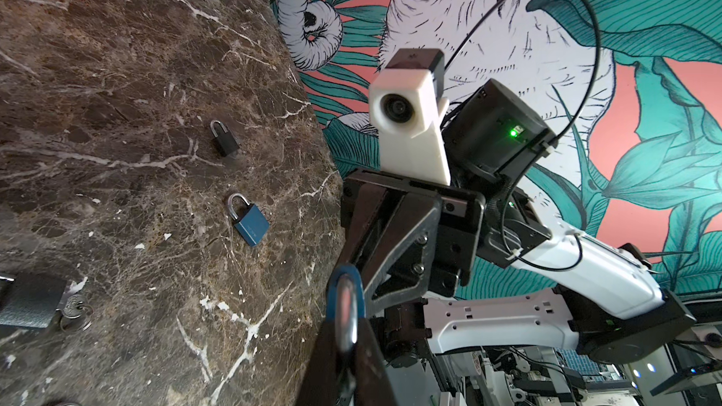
which direction should the gripper slide sideways so it gets closer to the small black padlock located at x=226, y=144?

Left

Judging by the picture, is the gripper right of the blue padlock located at x=251, y=225 or left of it?

Right

Would a 590 mm advance of the gripper push its fingertips past the spot where they're even with the small black padlock located at x=226, y=144? Yes or no?

Yes

Would moving the gripper ahead by 110 mm carry its fingertips past the blue padlock located at x=251, y=225? Yes or no?

No

